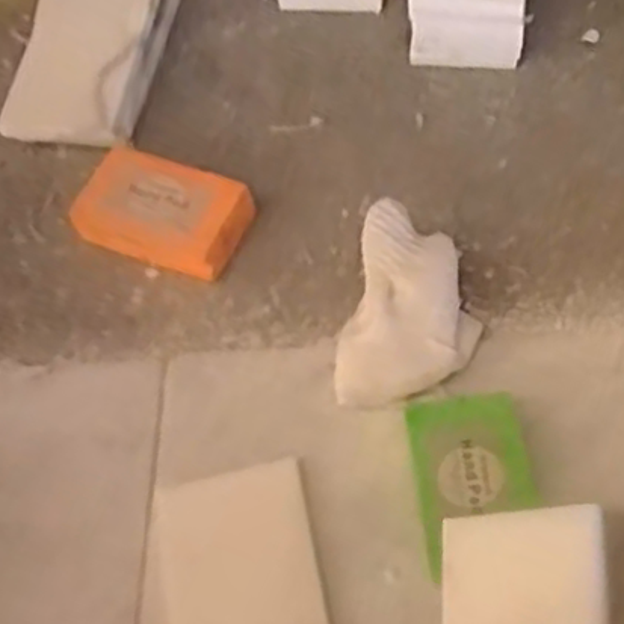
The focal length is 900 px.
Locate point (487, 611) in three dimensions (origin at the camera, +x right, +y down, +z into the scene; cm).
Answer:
(7.6, 13.1, 37.7)

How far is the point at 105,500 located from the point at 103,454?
0.091ft

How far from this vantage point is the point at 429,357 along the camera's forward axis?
1.602ft

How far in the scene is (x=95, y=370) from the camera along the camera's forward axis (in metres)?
0.556

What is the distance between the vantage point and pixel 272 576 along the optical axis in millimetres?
449

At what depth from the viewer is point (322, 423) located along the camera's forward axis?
1.638 ft

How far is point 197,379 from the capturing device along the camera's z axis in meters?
0.538

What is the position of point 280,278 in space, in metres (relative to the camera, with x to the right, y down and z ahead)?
(-0.017, -0.019, 0.575)

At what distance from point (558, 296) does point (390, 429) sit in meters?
0.139

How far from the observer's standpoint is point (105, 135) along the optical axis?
61.9 cm

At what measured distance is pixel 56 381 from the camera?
0.557 metres

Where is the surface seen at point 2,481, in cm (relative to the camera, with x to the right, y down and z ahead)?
(-16.5, 9.4, 51.8)

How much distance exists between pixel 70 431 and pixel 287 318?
5.44 inches

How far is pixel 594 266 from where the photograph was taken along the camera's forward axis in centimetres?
54.4

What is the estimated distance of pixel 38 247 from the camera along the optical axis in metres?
0.621

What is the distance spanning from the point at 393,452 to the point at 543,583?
0.130m
